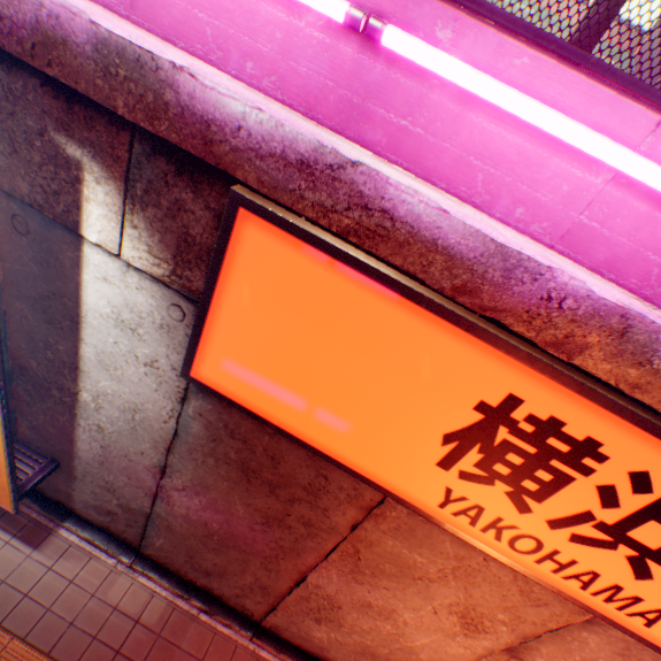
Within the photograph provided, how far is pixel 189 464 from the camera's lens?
3.90m

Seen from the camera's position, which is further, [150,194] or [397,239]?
[150,194]

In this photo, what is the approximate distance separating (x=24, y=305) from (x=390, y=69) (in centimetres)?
372

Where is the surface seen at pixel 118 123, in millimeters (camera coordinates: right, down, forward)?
(-1328, -1298, 2260)

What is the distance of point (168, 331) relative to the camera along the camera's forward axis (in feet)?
10.1

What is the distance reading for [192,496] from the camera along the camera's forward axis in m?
4.17

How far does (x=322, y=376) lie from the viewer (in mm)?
2625

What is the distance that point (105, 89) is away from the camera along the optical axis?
2.01 m

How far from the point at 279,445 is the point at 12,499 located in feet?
10.6

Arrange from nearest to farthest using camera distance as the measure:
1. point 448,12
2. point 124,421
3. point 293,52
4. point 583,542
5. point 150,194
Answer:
point 448,12
point 293,52
point 150,194
point 583,542
point 124,421

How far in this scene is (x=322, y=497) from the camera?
353 cm

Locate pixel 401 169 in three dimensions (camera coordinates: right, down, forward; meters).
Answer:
(0.44, -1.00, 2.27)

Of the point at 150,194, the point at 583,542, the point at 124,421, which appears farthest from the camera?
the point at 124,421

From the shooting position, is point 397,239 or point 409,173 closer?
point 397,239

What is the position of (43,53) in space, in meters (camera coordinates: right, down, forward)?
(-1.62, -1.56, 2.01)

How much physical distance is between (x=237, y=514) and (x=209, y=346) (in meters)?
2.32

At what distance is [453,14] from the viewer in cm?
187

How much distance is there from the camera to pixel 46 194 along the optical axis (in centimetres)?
268

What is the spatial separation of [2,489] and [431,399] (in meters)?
4.66

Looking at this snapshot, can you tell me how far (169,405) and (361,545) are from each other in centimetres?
236

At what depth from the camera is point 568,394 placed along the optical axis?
85.6 inches

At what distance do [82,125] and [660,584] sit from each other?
5025 mm

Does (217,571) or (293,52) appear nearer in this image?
(293,52)
